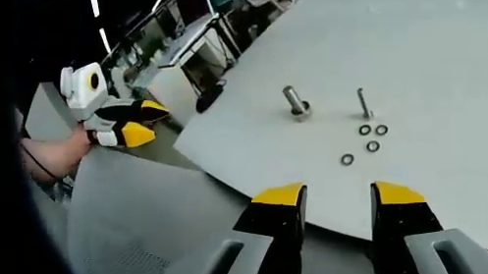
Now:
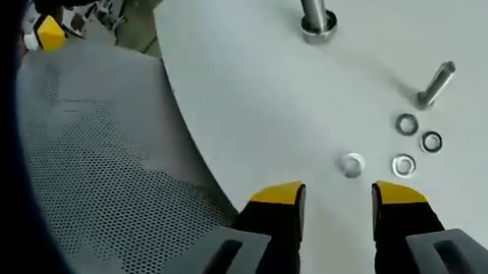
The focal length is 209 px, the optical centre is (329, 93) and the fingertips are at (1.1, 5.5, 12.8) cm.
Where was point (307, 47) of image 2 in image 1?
[299, 123]
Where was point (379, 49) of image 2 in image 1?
[336, 106]
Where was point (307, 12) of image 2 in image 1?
[293, 104]
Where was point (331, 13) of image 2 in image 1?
[304, 100]
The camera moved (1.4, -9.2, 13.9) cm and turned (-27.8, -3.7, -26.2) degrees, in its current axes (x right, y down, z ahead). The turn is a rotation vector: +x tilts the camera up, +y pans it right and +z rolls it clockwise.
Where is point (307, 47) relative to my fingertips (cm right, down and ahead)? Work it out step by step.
Match in image 1: (299, 123)
Lens distortion: small
With the camera's turn undone = (299, 123) rotated by (27.8, 3.7, 26.2) degrees = (324, 8)
Shift in y = 8 − 47 = -39 px
Pixels from centre = 8 − 93 = -85 px
Depth = (focal length × move down − pixels from centre × move ahead) / shift = (209 × (-9.2) − (-85) × 13.9) / (-39) = (-1922.8 − (-1181.5)) / (-39) = -741.3 / (-39) = 19.0 cm
Right of the camera = (x − centre x) × depth / focal length = (307 − 329) × 19.0 / 209 = -2.0 cm
Down from the camera = (y − centre y) × depth / focal length = (47 − 93) × 19.0 / 209 = -4.2 cm
Offset = (right, down, depth) − fingertips = (-2.0, -4.2, 19.0) − (1.1, 5.5, 12.8) = (-3.1, -9.7, 6.2) cm
Is that point where the fingertips would close? no
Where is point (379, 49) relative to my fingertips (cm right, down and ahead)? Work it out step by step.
Match in image 1: (336, 106)
Lens distortion: small
With the camera's turn undone = (336, 106) rotated by (27.8, 3.7, 26.2) degrees = (368, 8)
Shift in y = 8 − 49 = -41 px
Pixels from centre = 8 − 93 = -85 px
Depth = (focal length × move down − pixels from centre × move ahead) / shift = (209 × (-9.2) − (-85) × 13.9) / (-41) = (-1922.8 − (-1181.5)) / (-41) = -741.3 / (-41) = 18.1 cm
Right of the camera = (x − centre x) × depth / focal length = (379 − 329) × 18.1 / 209 = 4.3 cm
Down from the camera = (y − centre y) × depth / focal length = (49 − 93) × 18.1 / 209 = -3.8 cm
Offset = (right, down, depth) − fingertips = (4.3, -3.8, 18.1) − (1.1, 5.5, 12.8) = (3.2, -9.3, 5.3) cm
Is that point where the fingertips would close? no
